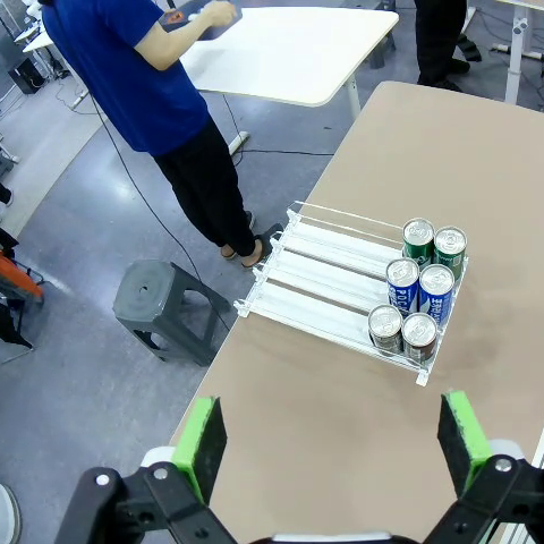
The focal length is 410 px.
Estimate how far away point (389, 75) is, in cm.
243.8
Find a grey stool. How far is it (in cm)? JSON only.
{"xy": [151, 294], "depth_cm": 141.3}
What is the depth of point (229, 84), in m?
1.208
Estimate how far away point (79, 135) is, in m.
2.947
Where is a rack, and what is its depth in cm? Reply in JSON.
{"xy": [320, 283], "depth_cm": 77.6}
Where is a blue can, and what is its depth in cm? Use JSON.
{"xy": [402, 271], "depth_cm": 60.3}
